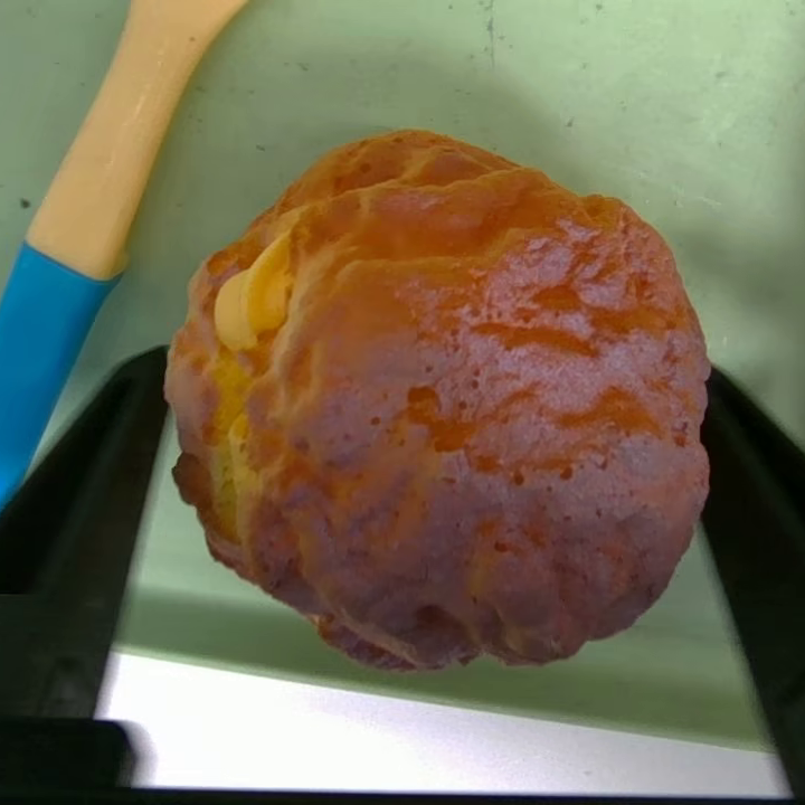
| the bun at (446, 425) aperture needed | 6.1 centimeters |
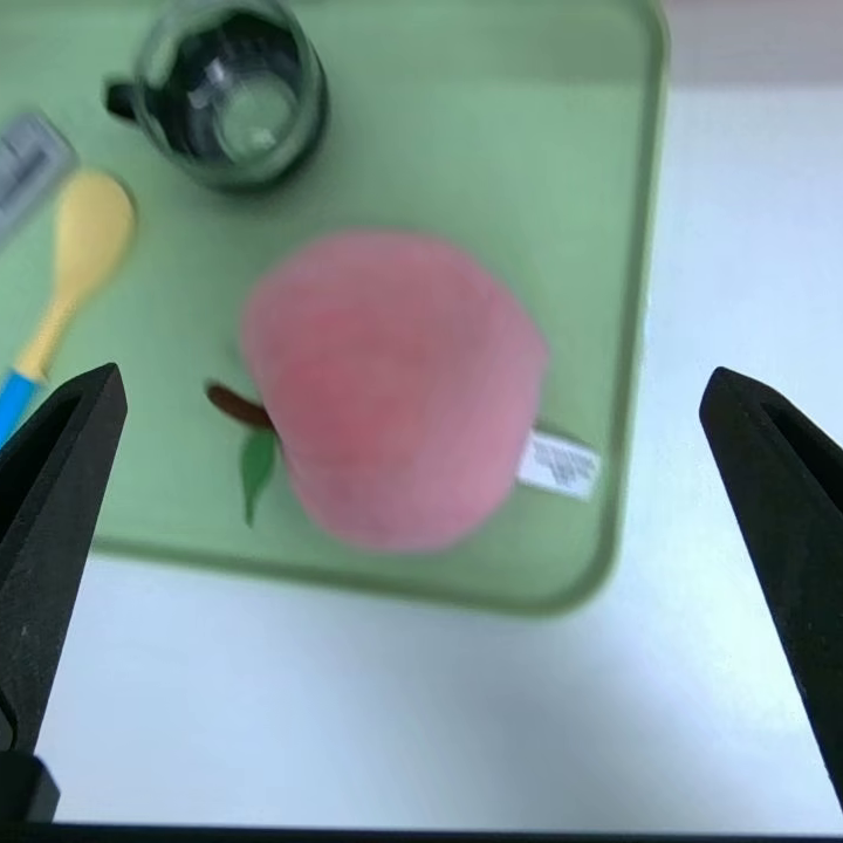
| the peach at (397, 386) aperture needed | 10.9 centimeters |
